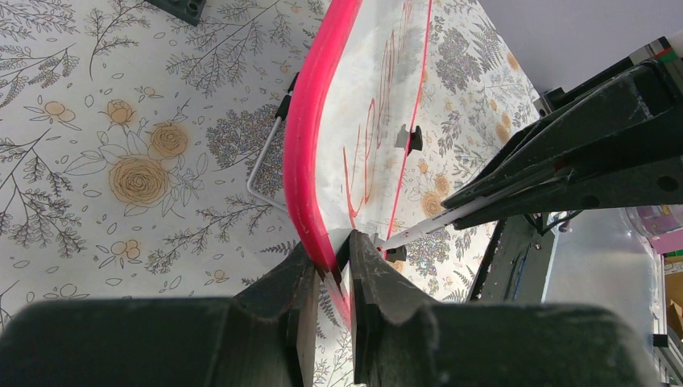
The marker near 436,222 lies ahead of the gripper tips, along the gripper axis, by 5.1cm.
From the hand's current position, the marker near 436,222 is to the right.
